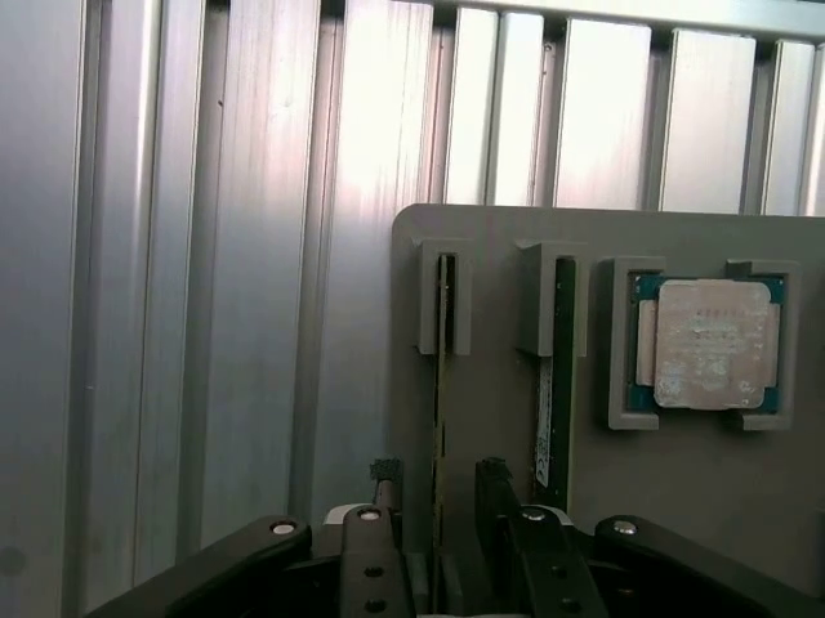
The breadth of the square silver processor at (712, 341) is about 48 millimeters.
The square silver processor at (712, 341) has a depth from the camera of 167 millimeters.
